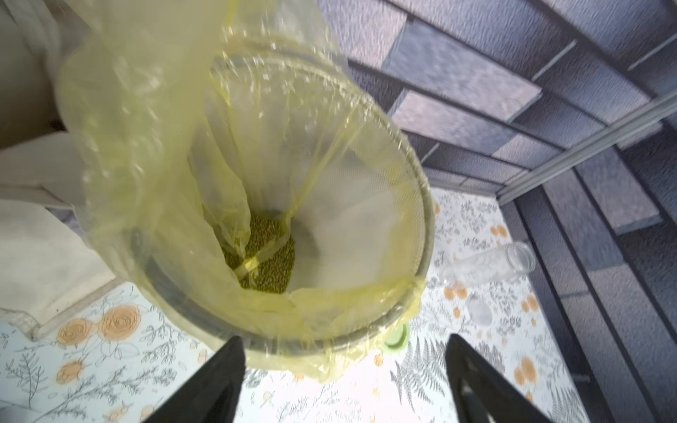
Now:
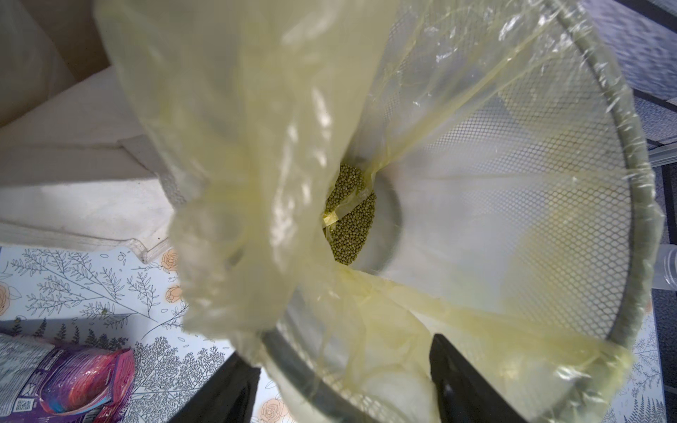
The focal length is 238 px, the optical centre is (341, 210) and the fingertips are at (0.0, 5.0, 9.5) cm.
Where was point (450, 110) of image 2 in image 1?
[324, 161]
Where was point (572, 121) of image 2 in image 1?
[389, 157]
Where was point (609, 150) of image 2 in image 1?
[407, 170]
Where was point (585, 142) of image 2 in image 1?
[398, 167]
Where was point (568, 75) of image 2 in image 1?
[377, 132]
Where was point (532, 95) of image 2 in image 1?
[366, 145]
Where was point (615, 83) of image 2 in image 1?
[397, 133]
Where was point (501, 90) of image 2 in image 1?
[350, 144]
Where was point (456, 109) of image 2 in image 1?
[328, 160]
